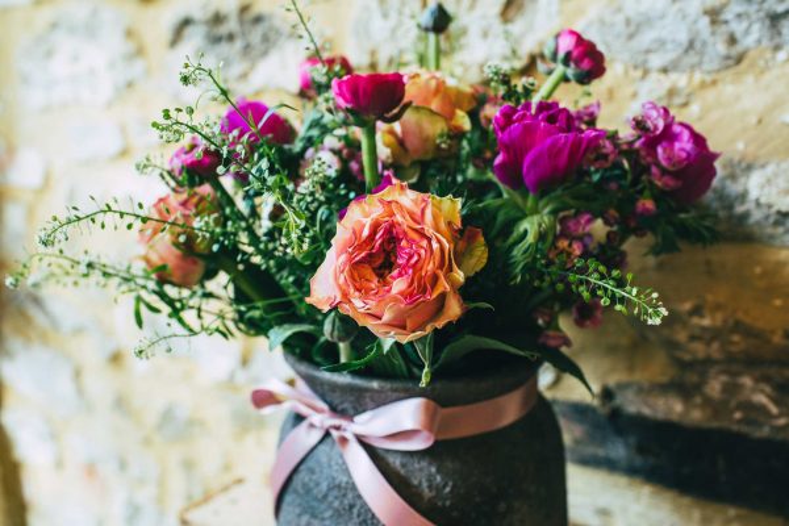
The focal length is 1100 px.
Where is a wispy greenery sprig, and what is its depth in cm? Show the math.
Position in the image: (609, 289)
Endpoints: (551, 266), (667, 313)
Size in pixels = sqrt((667 - 551)^2 + (313 - 266)^2) = 125 px
True size: about 6.9 cm
Depth = focal length * true size / size in pixels = 1100 * 6.9 / 125 = 60.7 cm
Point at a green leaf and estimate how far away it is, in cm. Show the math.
Position in the image: (476, 346)
Endpoints: (443, 350), (537, 353)
Size in pixels = sqrt((537 - 443)^2 + (353 - 350)^2) = 94 px
True size: about 5.2 cm
Depth = focal length * true size / size in pixels = 1100 * 5.2 / 94 = 60.9 cm
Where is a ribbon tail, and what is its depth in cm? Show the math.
Position in the image: (292, 455)
Endpoints: (274, 510), (310, 424)
Size in pixels = sqrt((310 - 274)^2 + (510 - 424)^2) = 93 px
True size: about 5.8 cm
Depth = focal length * true size / size in pixels = 1100 * 5.8 / 93 = 68.6 cm
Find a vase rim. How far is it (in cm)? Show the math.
Position in the image: (406, 388)
Endpoints: (309, 385), (535, 372)
Size in pixels = sqrt((535 - 309)^2 + (385 - 372)^2) = 226 px
True size: about 13.2 cm
Depth = focal length * true size / size in pixels = 1100 * 13.2 / 226 = 64.2 cm
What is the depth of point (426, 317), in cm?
57.0
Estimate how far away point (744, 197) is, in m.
0.720
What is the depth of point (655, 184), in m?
0.652
